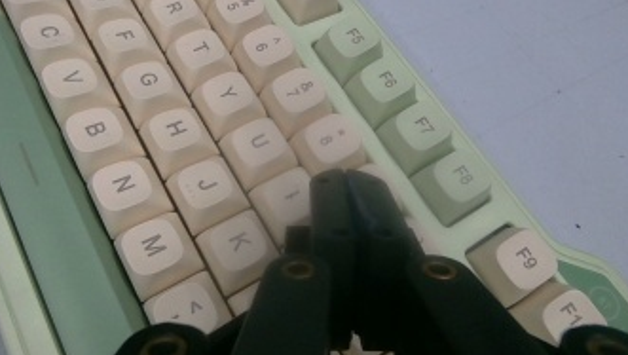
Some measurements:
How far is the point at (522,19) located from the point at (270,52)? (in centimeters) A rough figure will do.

16 centimeters

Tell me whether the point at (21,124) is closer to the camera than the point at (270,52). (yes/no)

yes

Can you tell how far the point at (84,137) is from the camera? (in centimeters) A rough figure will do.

11 centimeters

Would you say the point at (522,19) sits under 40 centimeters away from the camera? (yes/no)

yes

